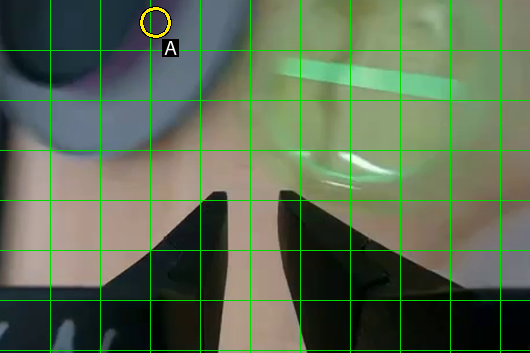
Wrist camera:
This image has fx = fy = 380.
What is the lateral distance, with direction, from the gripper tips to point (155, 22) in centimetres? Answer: Looks like 5.6 cm left.
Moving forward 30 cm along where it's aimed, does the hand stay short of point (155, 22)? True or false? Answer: false
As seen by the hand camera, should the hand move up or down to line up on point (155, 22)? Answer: Up, in the camera frame.
